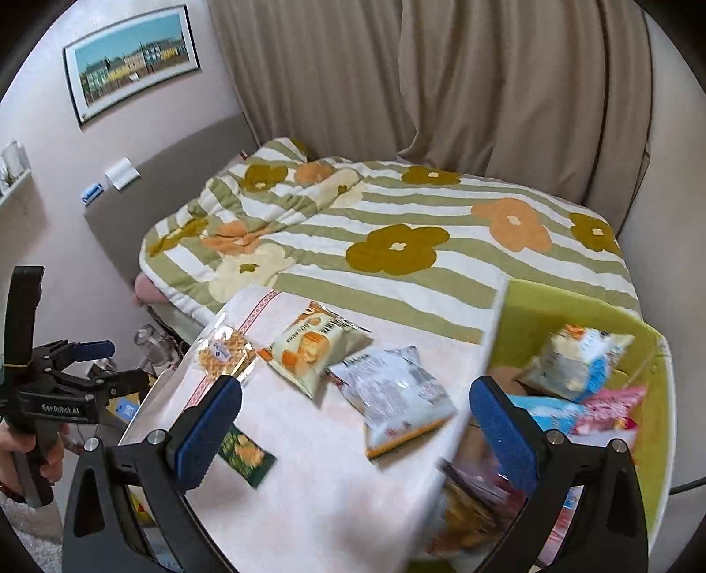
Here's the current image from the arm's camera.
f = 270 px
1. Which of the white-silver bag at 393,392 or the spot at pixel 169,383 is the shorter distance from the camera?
white-silver bag at 393,392
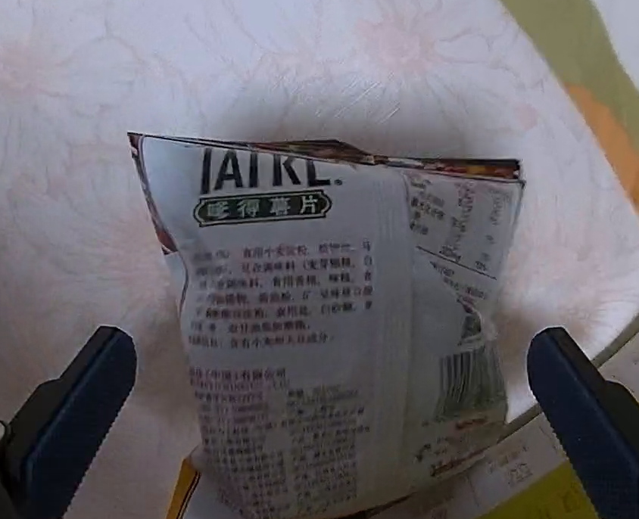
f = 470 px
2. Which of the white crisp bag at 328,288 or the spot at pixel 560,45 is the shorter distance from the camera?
white crisp bag at 328,288
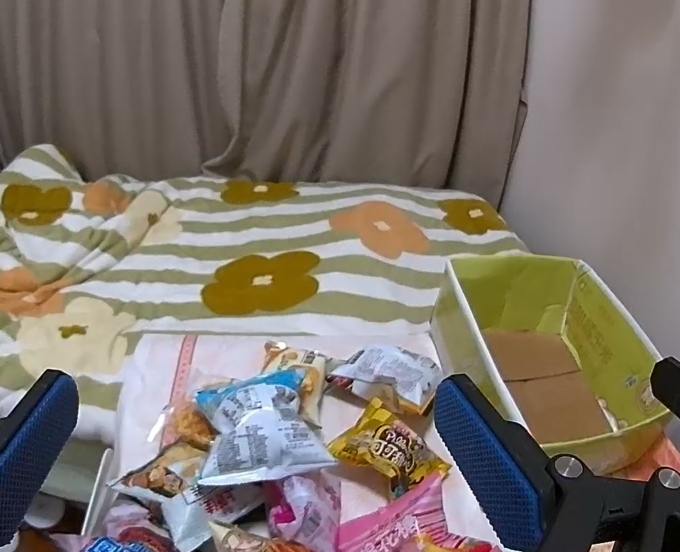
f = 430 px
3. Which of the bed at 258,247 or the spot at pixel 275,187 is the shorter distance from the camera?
bed at 258,247
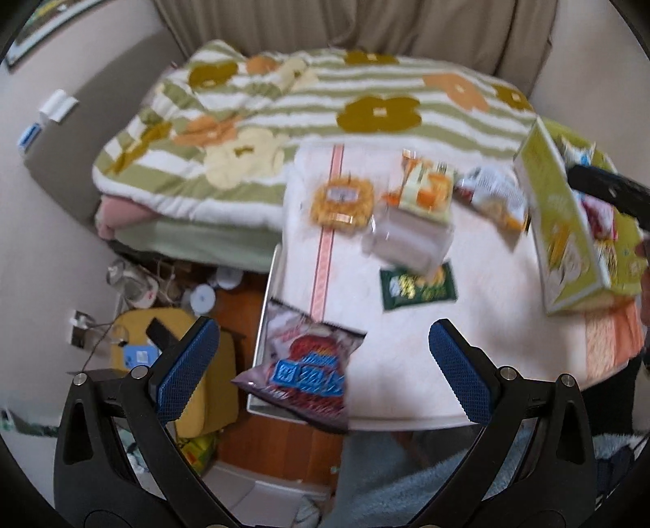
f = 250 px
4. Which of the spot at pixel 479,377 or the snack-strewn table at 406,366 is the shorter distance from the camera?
spot at pixel 479,377
